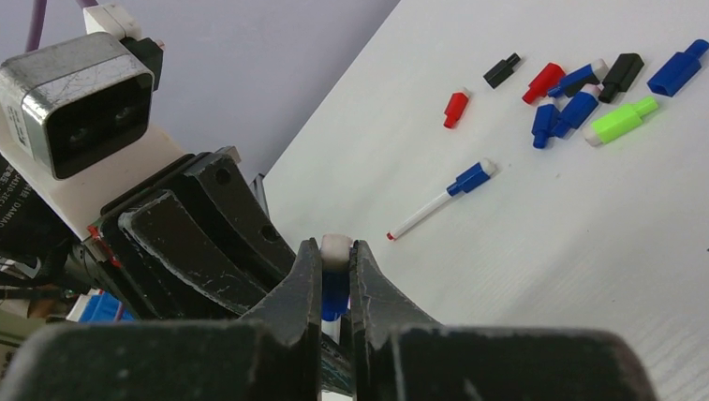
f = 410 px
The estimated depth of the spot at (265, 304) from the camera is 0.087 metres.
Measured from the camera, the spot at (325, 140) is 0.610 metres away.
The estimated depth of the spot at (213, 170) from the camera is 0.172 metres.
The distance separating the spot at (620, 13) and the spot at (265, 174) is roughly 0.610 metres.
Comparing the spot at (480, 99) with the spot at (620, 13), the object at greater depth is the spot at (480, 99).
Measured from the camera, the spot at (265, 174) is 0.782 metres away.
